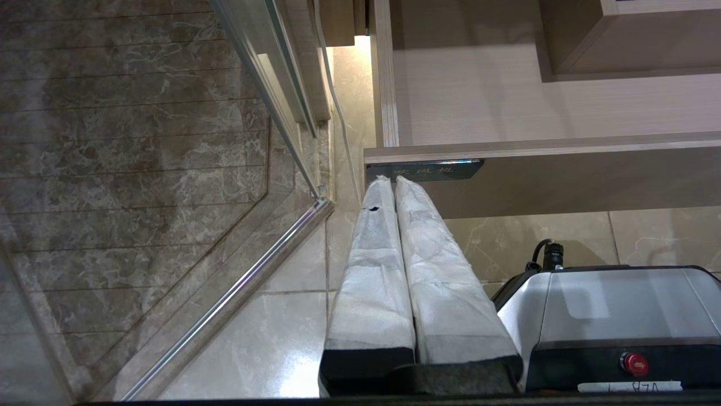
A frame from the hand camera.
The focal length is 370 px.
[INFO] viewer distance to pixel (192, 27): 0.786 m
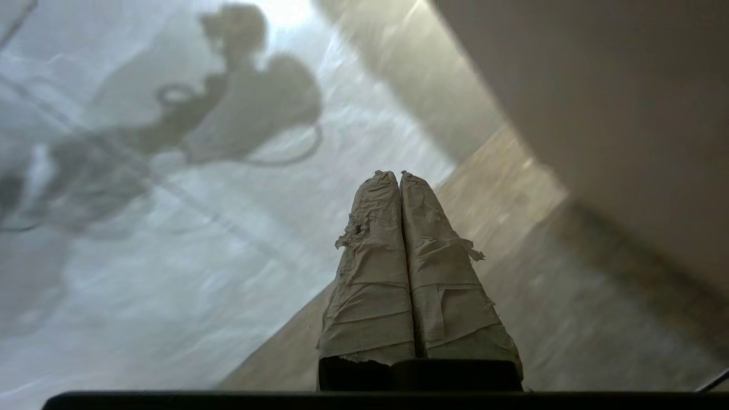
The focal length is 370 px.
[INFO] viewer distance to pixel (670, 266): 0.319 m
